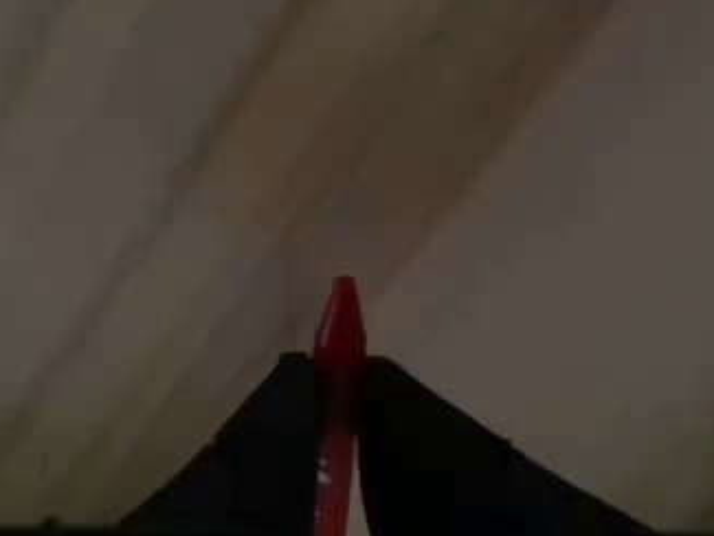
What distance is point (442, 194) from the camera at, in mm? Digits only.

150

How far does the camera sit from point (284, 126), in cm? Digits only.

13.9

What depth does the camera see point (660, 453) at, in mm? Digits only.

186

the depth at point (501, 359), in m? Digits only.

0.168

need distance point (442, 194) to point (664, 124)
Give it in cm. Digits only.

4.7

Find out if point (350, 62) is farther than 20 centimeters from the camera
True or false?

False

